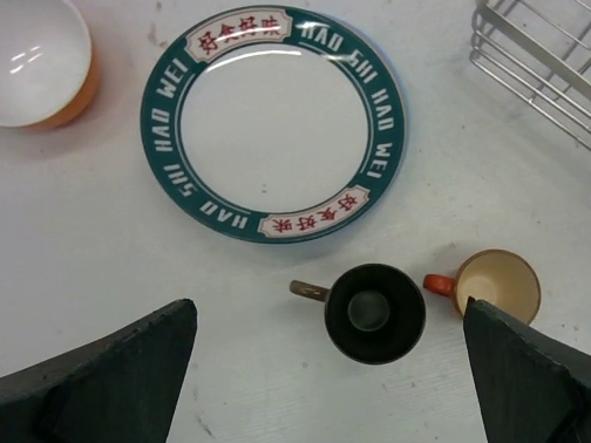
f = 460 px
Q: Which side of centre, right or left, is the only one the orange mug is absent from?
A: left
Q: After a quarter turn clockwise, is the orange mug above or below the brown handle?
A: below
